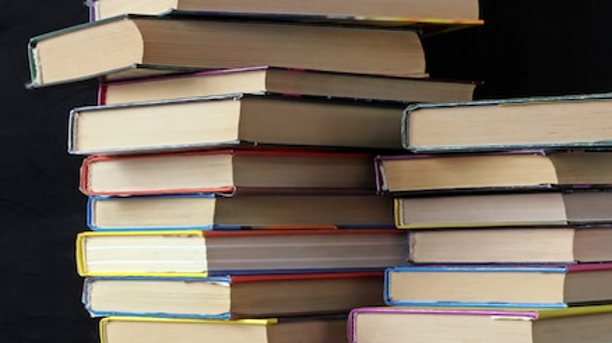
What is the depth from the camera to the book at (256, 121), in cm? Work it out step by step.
Edge pixels: (68, 127), (401, 121)
Real span across the view ~ 22.2 cm
Apparent span = sqrt((401 - 68)**2 + (127 - 121)**2) = 333 px
Focal length ~ 2740 px
Distance from the camera = focal length * real span / apparent span = 2740 * 22.2 / 333 = 182.7 cm
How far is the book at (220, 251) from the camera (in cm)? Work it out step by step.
Edge pixels: (75, 256), (408, 251)
Real span across the view ~ 22.4 cm
Apparent span = sqrt((408 - 75)**2 + (256 - 251)**2) = 333 px
Distance from the camera = focal length * real span / apparent span = 2740 * 22.4 / 333 = 184.3 cm
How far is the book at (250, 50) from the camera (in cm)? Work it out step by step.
Edge pixels: (29, 53), (420, 43)
Real span across the view ~ 26.3 cm
Apparent span = sqrt((420 - 29)**2 + (53 - 43)**2) = 391 px
Distance from the camera = focal length * real span / apparent span = 2740 * 26.3 / 391 = 184.3 cm
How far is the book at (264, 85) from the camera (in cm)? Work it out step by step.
Edge pixels: (99, 87), (476, 85)
Real span across the view ~ 25.2 cm
Apparent span = sqrt((476 - 99)**2 + (87 - 85)**2) = 377 px
Distance from the camera = focal length * real span / apparent span = 2740 * 25.2 / 377 = 183.2 cm
